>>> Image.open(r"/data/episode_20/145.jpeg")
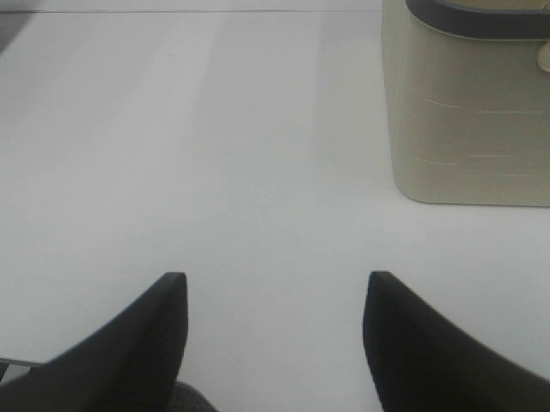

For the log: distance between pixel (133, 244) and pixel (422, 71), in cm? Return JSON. {"answer_cm": 30.9}
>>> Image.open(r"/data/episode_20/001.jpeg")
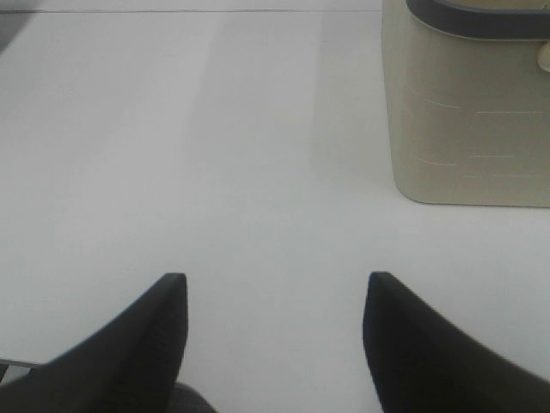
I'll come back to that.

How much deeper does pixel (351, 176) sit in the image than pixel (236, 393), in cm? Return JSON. {"answer_cm": 12.5}
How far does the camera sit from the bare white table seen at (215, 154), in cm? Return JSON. {"answer_cm": 49.9}
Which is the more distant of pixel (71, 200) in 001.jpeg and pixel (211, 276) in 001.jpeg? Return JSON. {"answer": "pixel (71, 200) in 001.jpeg"}
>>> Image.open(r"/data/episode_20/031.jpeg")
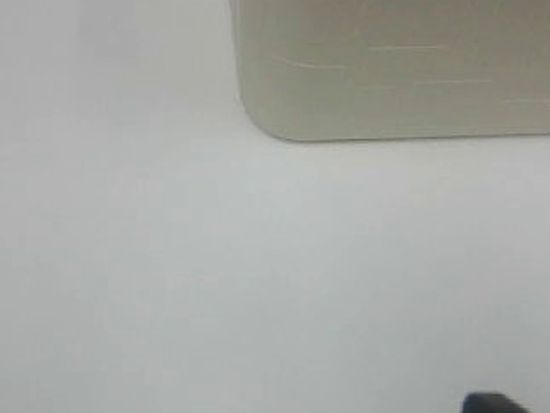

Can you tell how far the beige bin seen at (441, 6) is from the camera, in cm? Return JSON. {"answer_cm": 36.8}
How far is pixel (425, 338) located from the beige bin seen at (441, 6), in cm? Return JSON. {"answer_cm": 14.9}
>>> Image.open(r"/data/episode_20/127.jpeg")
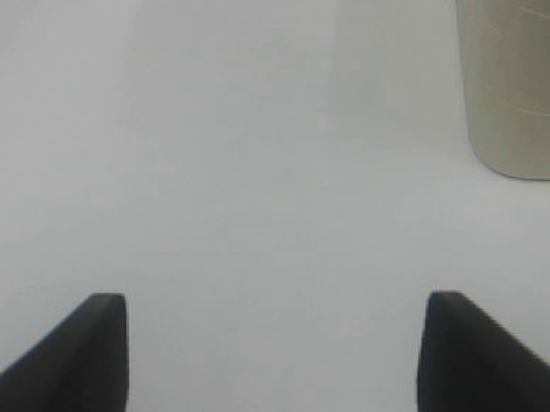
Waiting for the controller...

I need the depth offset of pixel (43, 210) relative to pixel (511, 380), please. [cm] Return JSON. {"answer_cm": 35.9}
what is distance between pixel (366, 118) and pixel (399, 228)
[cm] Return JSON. {"answer_cm": 8.9}
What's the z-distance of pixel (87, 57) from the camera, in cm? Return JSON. {"answer_cm": 52.4}
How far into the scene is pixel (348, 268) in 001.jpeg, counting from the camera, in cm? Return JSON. {"answer_cm": 39.8}
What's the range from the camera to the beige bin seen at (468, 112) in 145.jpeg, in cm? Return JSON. {"answer_cm": 32.8}
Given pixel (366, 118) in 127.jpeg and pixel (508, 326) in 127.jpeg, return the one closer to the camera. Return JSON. {"answer": "pixel (508, 326) in 127.jpeg"}
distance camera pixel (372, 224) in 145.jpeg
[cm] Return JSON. {"answer_cm": 42.5}
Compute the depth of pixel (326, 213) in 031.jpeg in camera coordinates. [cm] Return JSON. {"answer_cm": 43.3}
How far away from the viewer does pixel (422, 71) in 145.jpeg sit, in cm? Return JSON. {"answer_cm": 31.9}
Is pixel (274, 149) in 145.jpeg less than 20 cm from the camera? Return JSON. {"answer": false}
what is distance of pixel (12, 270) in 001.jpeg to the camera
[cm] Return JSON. {"answer_cm": 42.5}
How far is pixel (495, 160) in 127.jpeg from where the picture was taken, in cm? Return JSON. {"answer_cm": 42.8}
